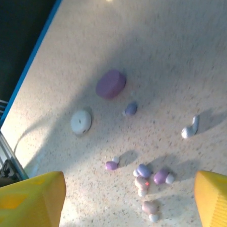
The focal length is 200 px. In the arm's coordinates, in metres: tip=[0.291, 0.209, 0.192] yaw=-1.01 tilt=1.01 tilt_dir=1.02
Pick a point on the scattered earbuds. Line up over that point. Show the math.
Scattered earbuds: pixel (145, 172)
Going straight down, the gripper lands at: (218, 186)
Offset right in the picture ≈ -0.092 m
Offset up in the picture ≈ 0.021 m
Picture right, in the arm's axes = (cos(yaw), sin(yaw)) = (cos(-1.01), sin(-1.01)) = (0.532, -0.847)
Picture up, in the arm's axes = (-sin(yaw), cos(yaw)) = (0.847, 0.532)
Move = offset right · picture right + offset up · picture up = -0.092 · (0.532, -0.847) + 0.021 · (0.847, 0.532) = (-0.031, 0.089) m
Goal = tip + move = (0.291, 0.209) + (-0.031, 0.089) = (0.260, 0.298) m
Distance to move = √((-0.031)² + 0.089²) = 0.094 m
Lined up already (within 0.02 m)? 0.094 ≥ 0.02, so no
